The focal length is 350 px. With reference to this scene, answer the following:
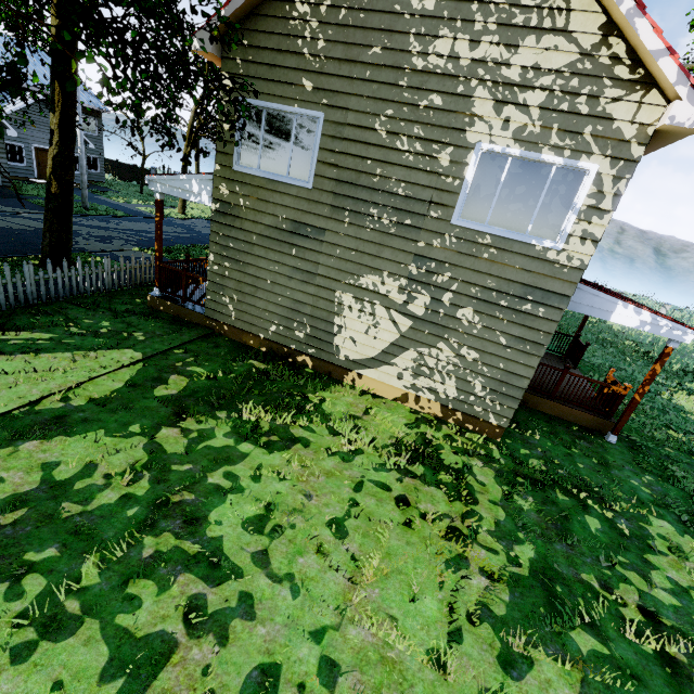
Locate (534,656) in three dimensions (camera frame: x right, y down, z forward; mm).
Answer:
(2081, 3445, 3861)

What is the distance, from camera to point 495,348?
23.4 ft

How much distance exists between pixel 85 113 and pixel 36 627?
1556 inches

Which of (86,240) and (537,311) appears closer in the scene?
(537,311)

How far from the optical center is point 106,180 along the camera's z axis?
114 ft

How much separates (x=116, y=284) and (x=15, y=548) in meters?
8.85

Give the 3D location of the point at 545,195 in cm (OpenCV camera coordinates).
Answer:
(350, -266, 610)

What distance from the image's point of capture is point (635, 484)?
7391 mm

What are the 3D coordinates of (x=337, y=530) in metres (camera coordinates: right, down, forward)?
(-0.13, 2.51, 4.75)

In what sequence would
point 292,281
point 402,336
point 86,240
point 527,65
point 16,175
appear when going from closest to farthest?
point 527,65 → point 402,336 → point 292,281 → point 86,240 → point 16,175

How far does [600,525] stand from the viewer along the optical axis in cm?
600

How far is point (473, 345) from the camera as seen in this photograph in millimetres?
7242

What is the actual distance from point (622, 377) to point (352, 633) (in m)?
15.4

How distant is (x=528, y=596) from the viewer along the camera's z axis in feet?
14.7

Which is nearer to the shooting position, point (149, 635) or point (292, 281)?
point (149, 635)

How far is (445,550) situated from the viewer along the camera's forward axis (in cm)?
485

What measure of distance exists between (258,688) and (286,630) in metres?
0.50

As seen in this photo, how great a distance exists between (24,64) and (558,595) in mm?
7811

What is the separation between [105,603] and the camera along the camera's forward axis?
3.42m

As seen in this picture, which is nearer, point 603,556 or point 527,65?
point 603,556

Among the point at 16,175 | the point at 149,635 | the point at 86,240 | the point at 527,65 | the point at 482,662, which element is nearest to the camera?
the point at 149,635

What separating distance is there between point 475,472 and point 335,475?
9.09ft

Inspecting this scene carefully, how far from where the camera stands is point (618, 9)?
490cm
